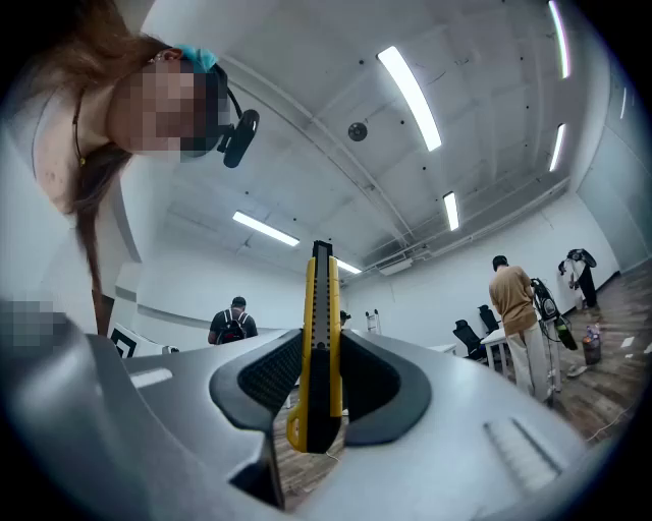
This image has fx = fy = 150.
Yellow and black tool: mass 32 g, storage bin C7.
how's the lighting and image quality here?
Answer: The room is brightly lit by ceiling strip lights, with strong fisheye distortion, dark corners and some pixelated patches.
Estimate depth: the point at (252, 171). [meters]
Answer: ~1.91 meters
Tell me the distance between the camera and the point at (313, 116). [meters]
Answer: ~1.38 meters
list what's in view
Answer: A yellow and black cutter-like tool between dark gripper fingers, several people, a white table, chairs, bags, ceiling lights and a wood-look floor.
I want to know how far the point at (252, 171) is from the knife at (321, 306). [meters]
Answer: ~2.43 meters
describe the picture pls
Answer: A fisheye view past a gripper holding a yellow and black tool upright, with a person wearing a headset close by on the left and other people further back in a white-walled room.
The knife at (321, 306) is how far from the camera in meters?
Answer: ~0.11 meters
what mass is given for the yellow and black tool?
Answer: Its mass is given as 32 g.
